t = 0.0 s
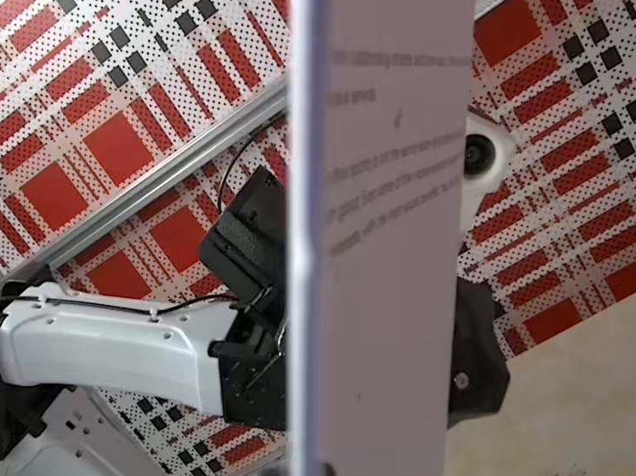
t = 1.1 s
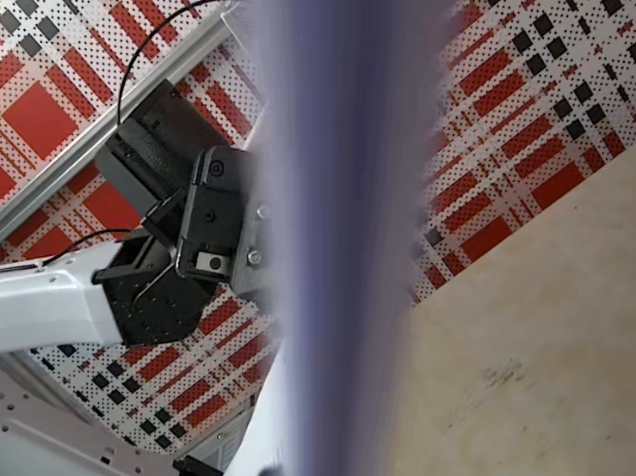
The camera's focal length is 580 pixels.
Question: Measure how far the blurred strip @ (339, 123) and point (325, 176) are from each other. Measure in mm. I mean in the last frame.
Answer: Roughly 6 mm

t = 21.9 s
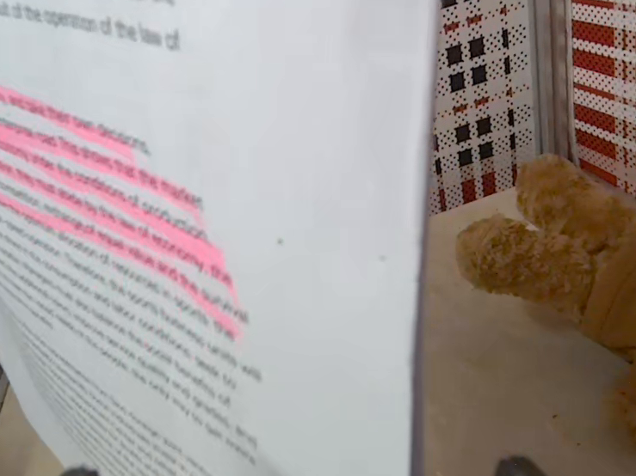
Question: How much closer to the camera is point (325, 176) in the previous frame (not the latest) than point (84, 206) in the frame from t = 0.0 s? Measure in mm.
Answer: 704 mm

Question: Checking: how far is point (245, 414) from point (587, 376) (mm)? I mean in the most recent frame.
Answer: Roughly 468 mm

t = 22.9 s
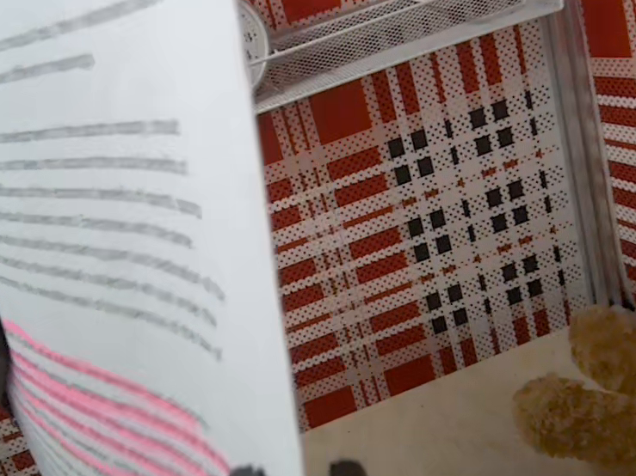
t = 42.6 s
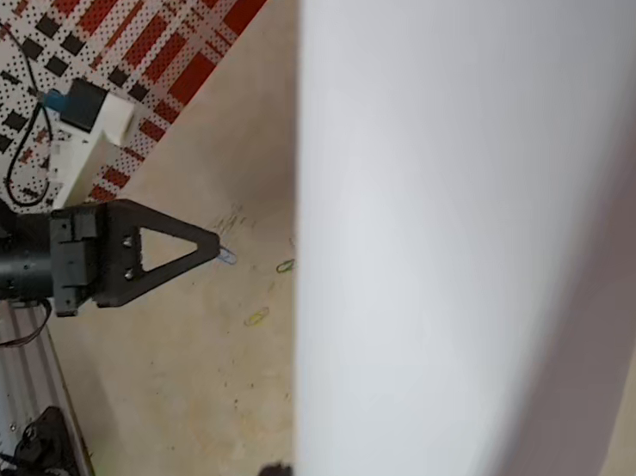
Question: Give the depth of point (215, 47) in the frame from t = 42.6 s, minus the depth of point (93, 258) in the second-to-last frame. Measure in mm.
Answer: 648 mm

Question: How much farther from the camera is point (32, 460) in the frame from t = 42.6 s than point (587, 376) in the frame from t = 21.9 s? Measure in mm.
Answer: 104 mm

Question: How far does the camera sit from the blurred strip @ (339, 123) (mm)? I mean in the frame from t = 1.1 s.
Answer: Roughly 57 mm

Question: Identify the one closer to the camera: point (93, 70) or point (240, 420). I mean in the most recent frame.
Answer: Point (240, 420)

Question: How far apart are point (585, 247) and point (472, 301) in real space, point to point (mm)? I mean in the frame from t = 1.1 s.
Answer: Roughly 138 mm

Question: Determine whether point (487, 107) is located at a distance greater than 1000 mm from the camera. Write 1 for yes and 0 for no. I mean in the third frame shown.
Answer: 0

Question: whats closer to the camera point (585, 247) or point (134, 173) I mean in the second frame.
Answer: Point (134, 173)

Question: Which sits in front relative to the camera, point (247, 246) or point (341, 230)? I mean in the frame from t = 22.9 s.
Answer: Point (247, 246)

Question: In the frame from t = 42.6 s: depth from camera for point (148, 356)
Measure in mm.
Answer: Roughly 604 mm

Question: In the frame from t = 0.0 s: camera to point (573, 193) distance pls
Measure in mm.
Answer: Roughly 745 mm

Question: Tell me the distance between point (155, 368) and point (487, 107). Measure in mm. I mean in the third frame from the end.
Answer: Roughly 719 mm

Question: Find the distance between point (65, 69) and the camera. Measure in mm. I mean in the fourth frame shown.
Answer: Roughly 98 mm

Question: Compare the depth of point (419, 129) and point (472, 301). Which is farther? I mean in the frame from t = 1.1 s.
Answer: Point (472, 301)

